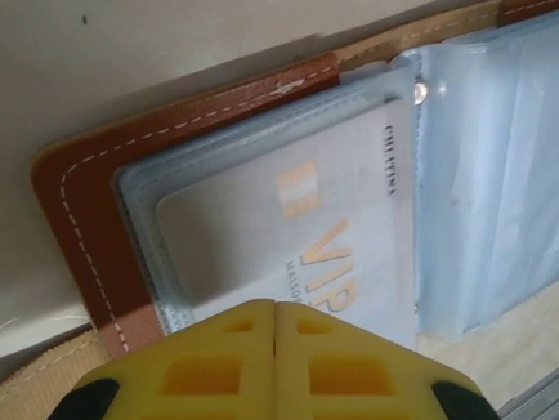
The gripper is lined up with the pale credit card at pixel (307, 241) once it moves 0.7 cm right and 0.8 cm up.
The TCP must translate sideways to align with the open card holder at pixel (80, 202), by 3.2 cm left.
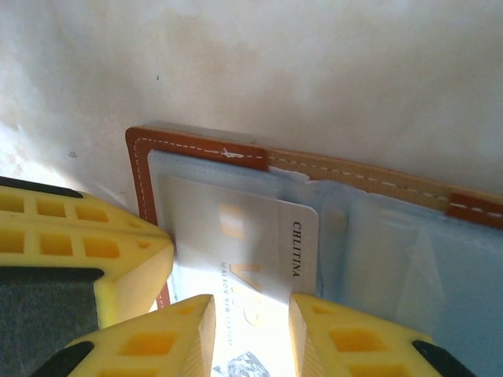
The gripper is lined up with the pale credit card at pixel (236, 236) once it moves 0.5 cm left and 1.8 cm up.
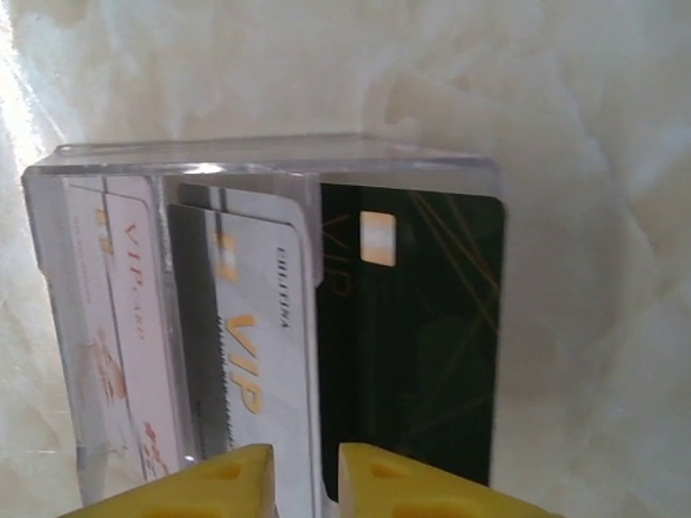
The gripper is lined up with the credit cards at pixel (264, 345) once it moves 0.9 cm left and 0.3 cm up.
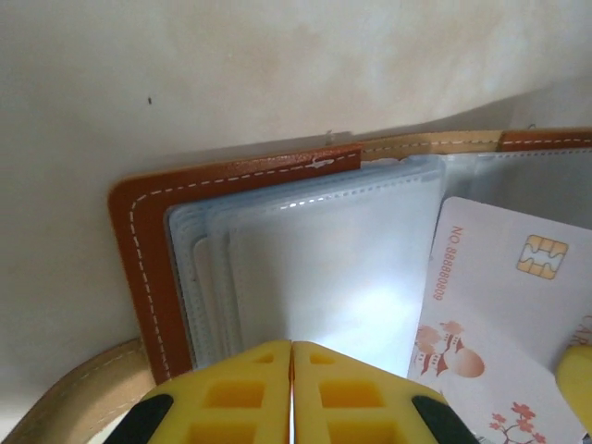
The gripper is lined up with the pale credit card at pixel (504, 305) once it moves 6.1 cm right and 0.6 cm up.
